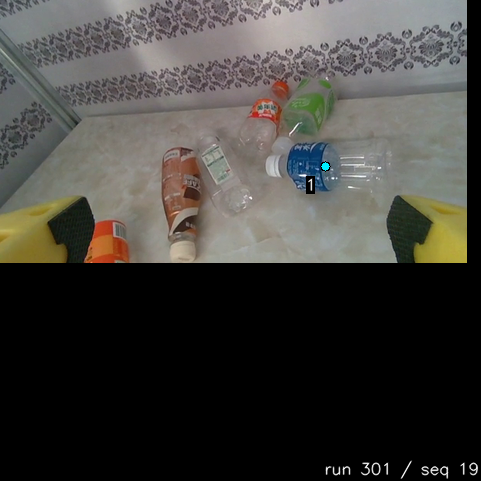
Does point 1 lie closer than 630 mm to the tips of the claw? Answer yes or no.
Yes.
